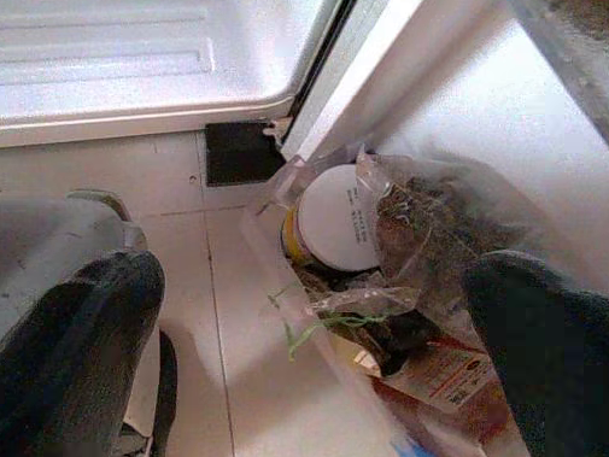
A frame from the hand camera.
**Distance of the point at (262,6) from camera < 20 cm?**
Nope.

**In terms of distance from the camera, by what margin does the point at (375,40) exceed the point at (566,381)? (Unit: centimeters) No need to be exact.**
18 cm.

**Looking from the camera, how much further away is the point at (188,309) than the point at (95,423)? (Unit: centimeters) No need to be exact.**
47 cm.

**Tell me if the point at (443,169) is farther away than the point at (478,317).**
Yep.

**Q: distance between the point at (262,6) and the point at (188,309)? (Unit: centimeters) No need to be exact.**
33 cm.

